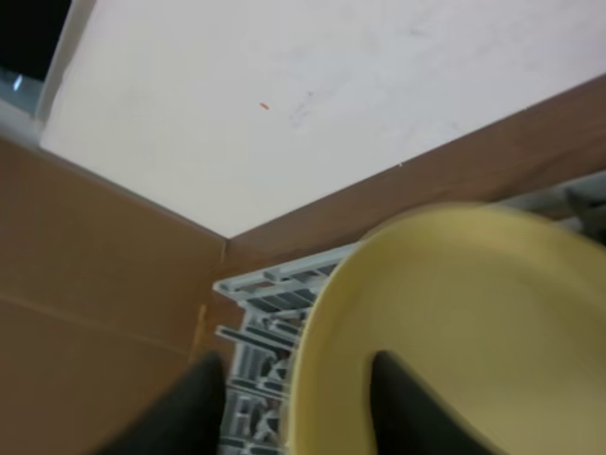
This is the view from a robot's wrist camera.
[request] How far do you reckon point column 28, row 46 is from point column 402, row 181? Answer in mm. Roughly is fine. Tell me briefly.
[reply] Roughly 499mm in a straight line.
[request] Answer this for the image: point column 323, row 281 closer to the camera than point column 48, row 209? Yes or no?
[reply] Yes
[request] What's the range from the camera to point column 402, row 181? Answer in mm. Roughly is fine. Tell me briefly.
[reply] About 485mm.
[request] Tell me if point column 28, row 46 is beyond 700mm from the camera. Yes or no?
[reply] No
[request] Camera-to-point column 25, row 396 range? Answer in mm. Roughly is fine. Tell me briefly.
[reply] It's roughly 531mm from the lens.
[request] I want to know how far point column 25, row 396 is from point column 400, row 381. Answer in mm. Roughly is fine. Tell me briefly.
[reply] The distance is about 629mm.
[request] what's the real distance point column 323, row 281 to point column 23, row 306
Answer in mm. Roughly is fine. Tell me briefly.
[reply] Roughly 436mm in a straight line.
